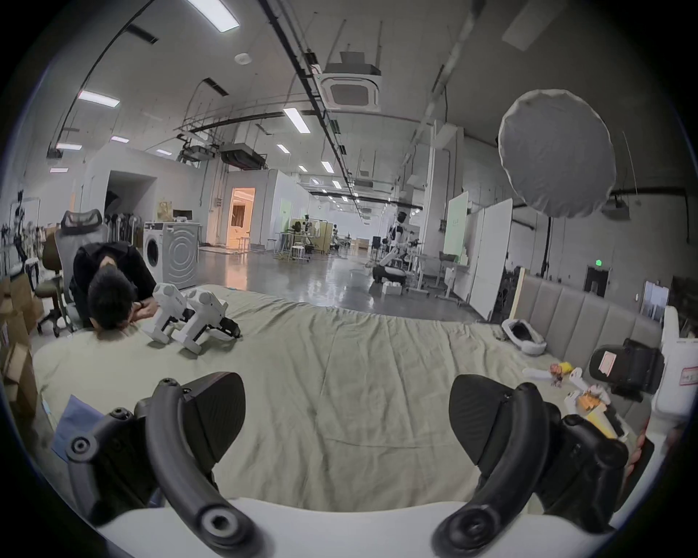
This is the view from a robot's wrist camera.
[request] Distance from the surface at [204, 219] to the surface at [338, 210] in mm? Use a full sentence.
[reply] The distance separating the surface at [338, 210] and the surface at [204, 219] is roughly 4780mm.
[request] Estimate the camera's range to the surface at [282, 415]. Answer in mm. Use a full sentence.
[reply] By my estimate, the surface at [282, 415] is 353mm from the camera.
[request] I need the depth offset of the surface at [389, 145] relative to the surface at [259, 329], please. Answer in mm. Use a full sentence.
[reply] The depth offset of the surface at [389, 145] relative to the surface at [259, 329] is 5336mm.
